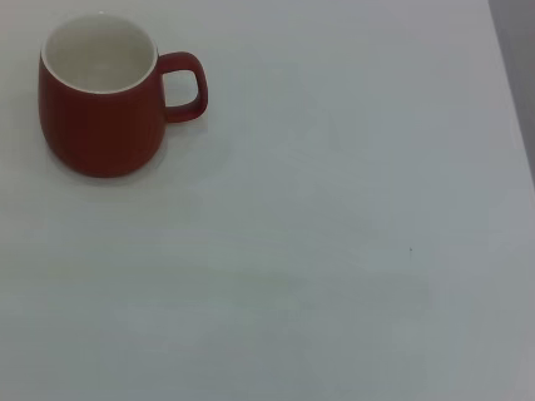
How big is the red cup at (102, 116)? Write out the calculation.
True span ≈ 11.1 cm
Edges: (75, 168), (146, 34)
Span in pixels = sqrt((146 - 75)^2 + (168 - 34)^2) = 152 px
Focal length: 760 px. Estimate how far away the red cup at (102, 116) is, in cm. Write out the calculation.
Depth = focal length * true span / span in pixels = 760 * 11.1 / 152 = 55.5 cm
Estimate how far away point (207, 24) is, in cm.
68.6
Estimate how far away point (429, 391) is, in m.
0.518
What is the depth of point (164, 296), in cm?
54.2
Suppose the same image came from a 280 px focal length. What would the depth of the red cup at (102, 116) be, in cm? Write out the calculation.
Depth = focal length * true span / span in pixels = 280 * 11.1 / 152 = 20.4 cm
